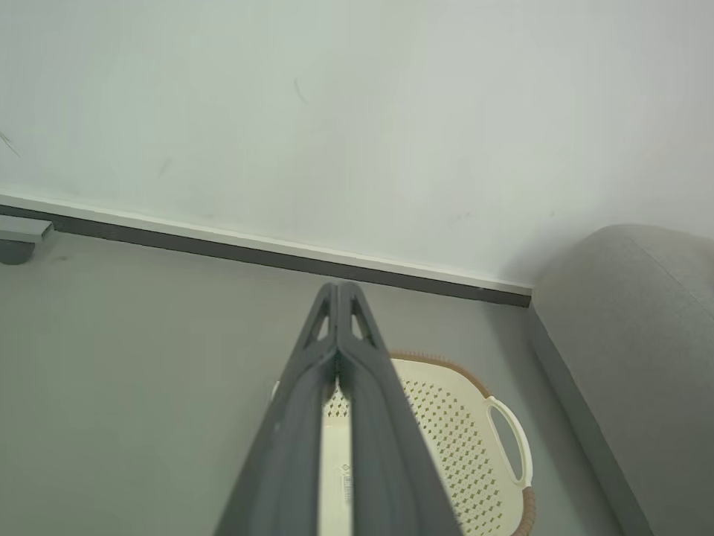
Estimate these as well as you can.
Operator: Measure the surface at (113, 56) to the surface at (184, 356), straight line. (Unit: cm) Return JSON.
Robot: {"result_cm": 45.4}
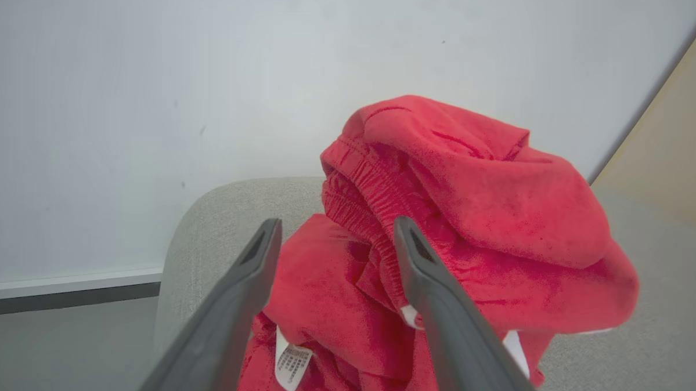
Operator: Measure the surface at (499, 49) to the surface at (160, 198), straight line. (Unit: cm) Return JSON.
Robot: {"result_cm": 62.6}
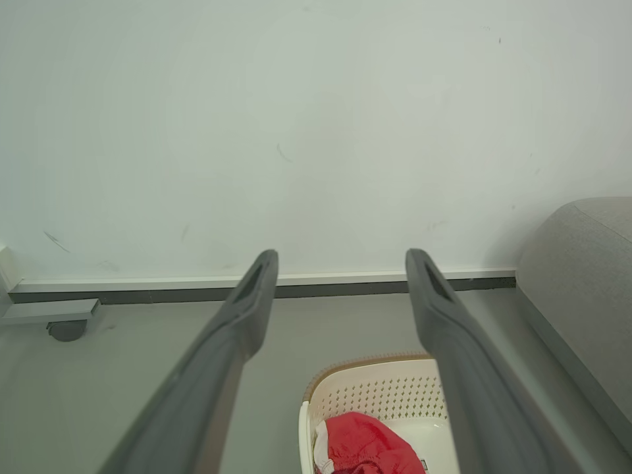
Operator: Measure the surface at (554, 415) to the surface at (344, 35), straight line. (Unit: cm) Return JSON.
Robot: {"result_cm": 77.4}
